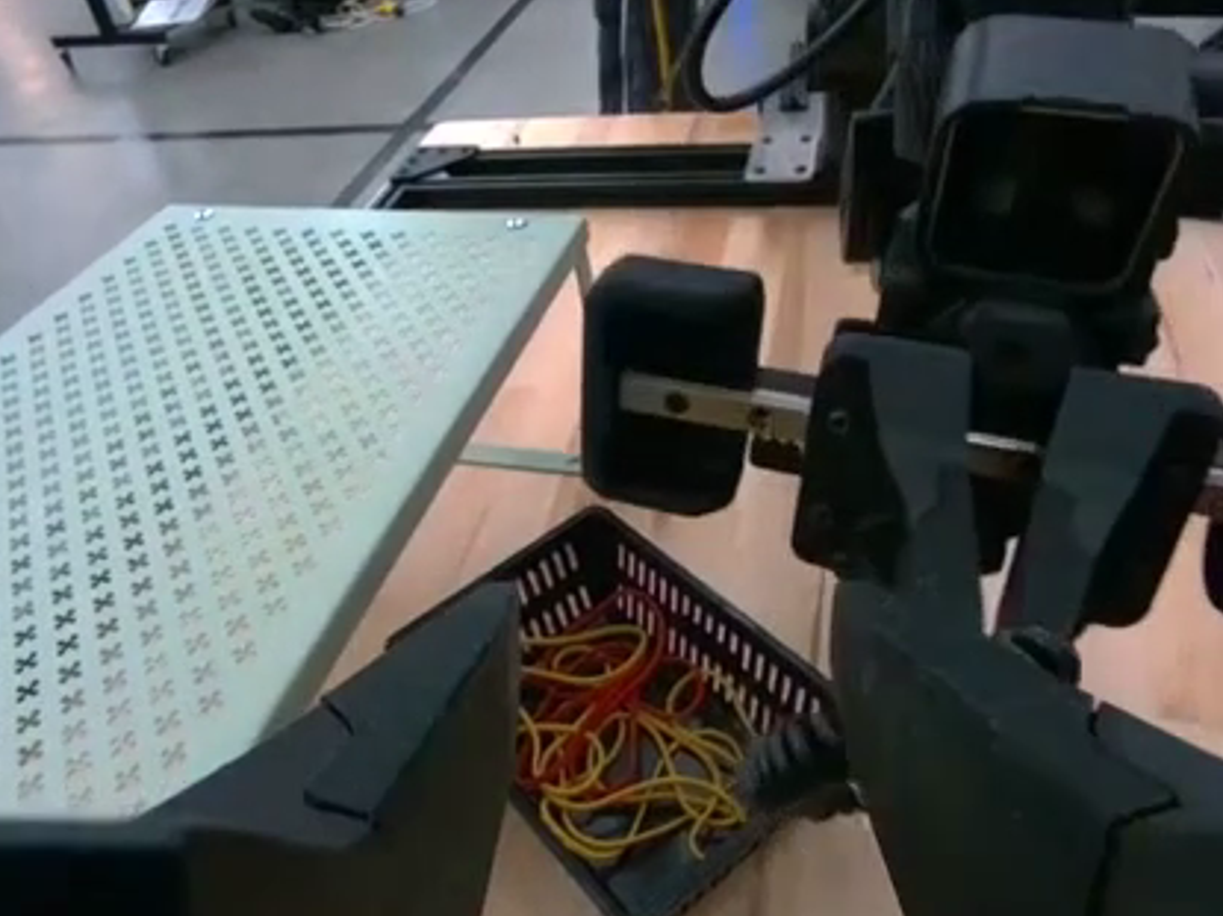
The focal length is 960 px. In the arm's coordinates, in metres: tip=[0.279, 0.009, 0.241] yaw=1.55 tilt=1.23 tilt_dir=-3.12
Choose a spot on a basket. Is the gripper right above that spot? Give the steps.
Basket: pixel (646, 752)
Spot straight below the gripper: below the image
Offset right in the image ≈ -0.024 m
Offset up in the image ≈ 0.147 m
Image right, in the arm's axes = (cos(yaw), sin(yaw)) = (cos(1.55), sin(1.55)) = (0.021, 1.000)
Image up, in the arm's axes = (-sin(yaw), cos(yaw)) = (-1.000, 0.021)
Move = offset right × image right + offset up × image up = -0.024 × (0.021, 1.000) + 0.147 × (-1.000, 0.021) = (-0.148, -0.021) m
Target = tip + move = (0.279, 0.009) + (-0.148, -0.021) = (0.131, -0.012) m
Length of the move = √((-0.148)² + (-0.021)²) = 0.149 m
Lined up (within 0.02 m)? 0.149 ≥ 0.02, so no
